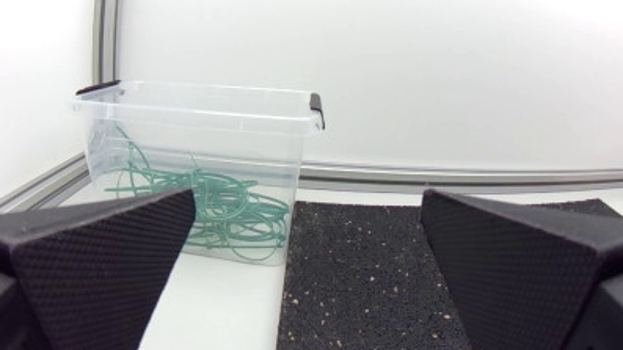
* **foreground pick, the point at (267, 325) vs the point at (93, 256):** the point at (93, 256)
* **the point at (203, 101) depth value:** 0.484 meters
* **distance from camera to the point at (550, 120):** 0.626 meters
* **depth of the point at (595, 38):** 0.558 meters
* **measured depth of the point at (502, 250):** 0.068 meters
* **the point at (385, 280) depth from viewpoint:** 0.367 meters
